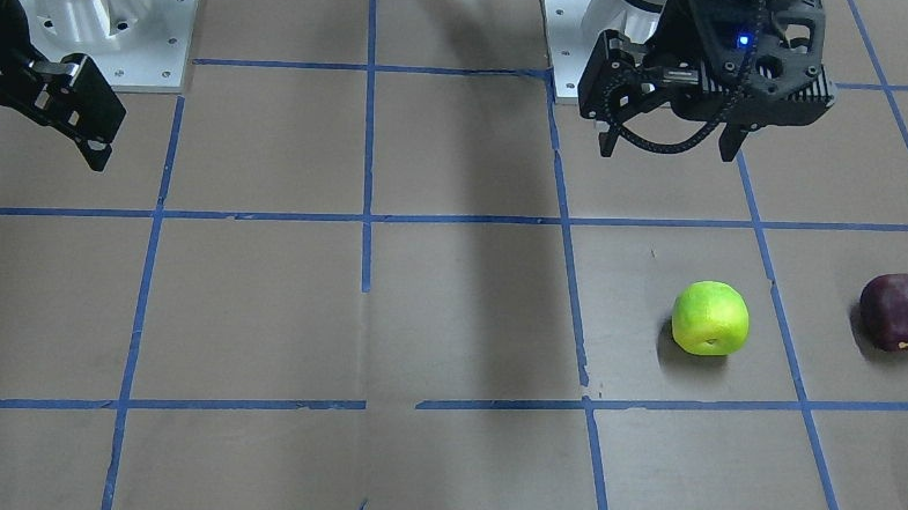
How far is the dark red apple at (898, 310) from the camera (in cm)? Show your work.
True size ≈ 8.3 cm
Opposite edges: (898, 273), (898, 348)
Size in pixels = 348 - 273 = 75 px
Focal length ≈ 810 px
Depth = focal length · true size / size in pixels = 810 · 8.3 / 75 = 89.6 cm
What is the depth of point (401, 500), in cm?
80.3
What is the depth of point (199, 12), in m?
1.13
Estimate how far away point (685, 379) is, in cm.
88.4
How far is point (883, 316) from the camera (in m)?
0.88
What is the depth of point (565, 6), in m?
1.15
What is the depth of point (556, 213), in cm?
98.5
